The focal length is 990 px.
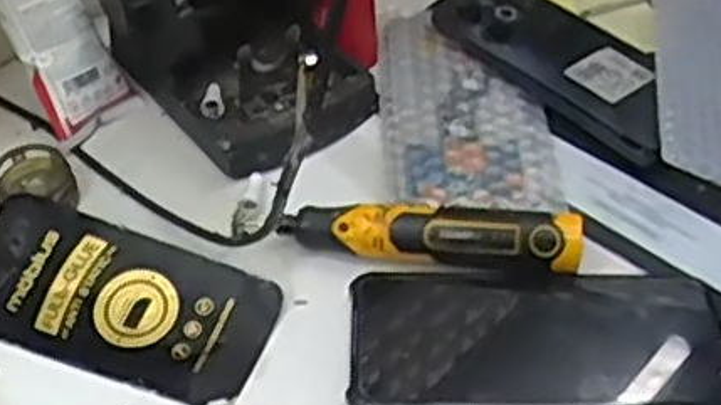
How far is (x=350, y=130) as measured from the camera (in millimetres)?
559

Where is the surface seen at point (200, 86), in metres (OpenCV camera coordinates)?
(-0.089, -0.065, 0.554)

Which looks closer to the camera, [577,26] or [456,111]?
[456,111]

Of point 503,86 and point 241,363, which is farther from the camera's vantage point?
point 503,86

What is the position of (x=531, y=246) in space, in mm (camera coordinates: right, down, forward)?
(80, 20, 462)

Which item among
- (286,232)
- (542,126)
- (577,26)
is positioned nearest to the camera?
(286,232)

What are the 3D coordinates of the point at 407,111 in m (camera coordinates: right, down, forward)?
(0.026, -0.050, 0.546)

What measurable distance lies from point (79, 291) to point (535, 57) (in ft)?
0.95

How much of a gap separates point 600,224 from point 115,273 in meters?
0.24

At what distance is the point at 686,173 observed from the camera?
1.640 ft

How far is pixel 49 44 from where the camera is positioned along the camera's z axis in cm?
51.5

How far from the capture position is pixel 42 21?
0.51 meters

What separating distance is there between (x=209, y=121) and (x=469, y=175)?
14.2cm

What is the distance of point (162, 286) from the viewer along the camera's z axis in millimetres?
462

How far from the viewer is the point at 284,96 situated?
0.56 meters

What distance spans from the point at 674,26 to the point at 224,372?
1.156 ft

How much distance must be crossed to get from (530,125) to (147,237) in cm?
21.5

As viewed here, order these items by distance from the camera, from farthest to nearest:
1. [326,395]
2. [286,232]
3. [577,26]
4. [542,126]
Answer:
[577,26] → [542,126] → [286,232] → [326,395]

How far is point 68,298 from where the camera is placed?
0.46 meters

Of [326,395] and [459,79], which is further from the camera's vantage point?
[459,79]

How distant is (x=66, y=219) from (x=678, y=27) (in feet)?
1.23

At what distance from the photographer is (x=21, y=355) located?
17.37 inches

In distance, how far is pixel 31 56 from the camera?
51.5 cm
